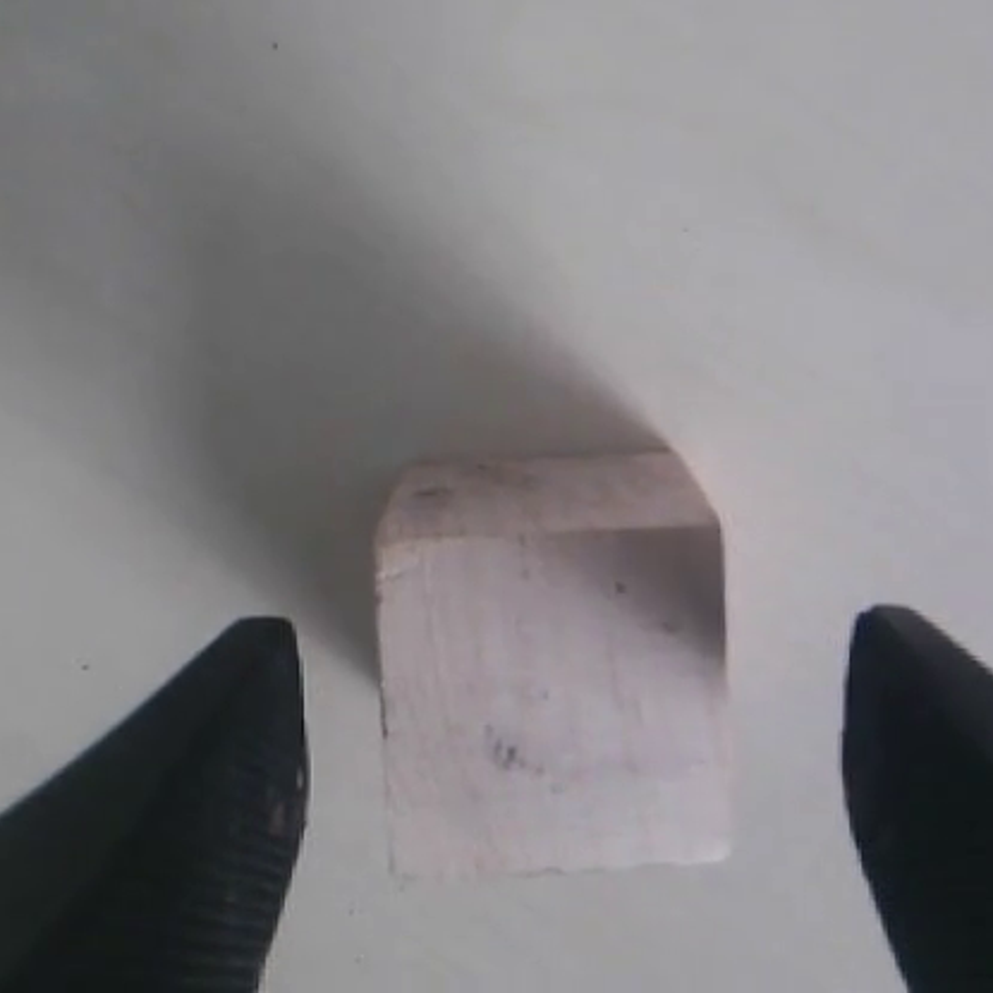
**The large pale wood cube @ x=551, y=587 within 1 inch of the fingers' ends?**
Yes

